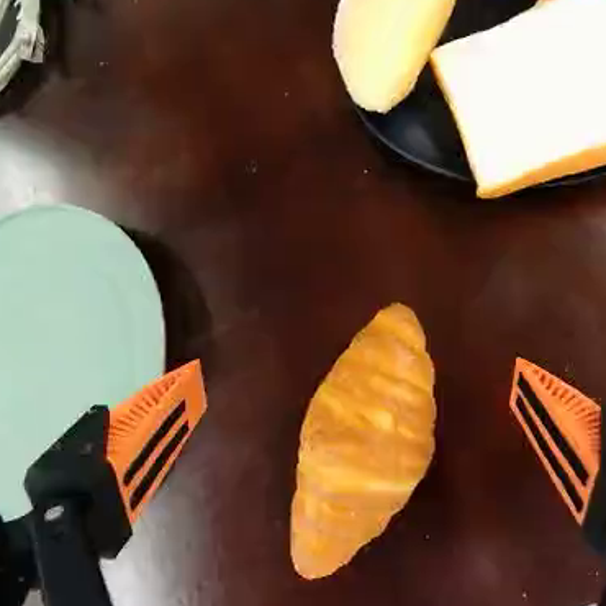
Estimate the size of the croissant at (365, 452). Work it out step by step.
Physical span ≈ 12.4 cm
Endpoints: (353, 556), (382, 311)
Span in pixels = √((382 − 353)² + (556 − 311)²) = 247 px
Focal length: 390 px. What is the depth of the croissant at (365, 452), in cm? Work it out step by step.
Depth = focal length × physical span / span in pixels = 390 × 12.4 / 247 = 19.6 cm
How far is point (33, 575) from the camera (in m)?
0.105
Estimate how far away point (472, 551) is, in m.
0.202
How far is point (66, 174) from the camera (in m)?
0.331
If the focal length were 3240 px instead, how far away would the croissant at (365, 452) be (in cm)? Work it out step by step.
Depth = focal length × physical span / span in pixels = 3240 × 12.4 / 247 = 162.7 cm
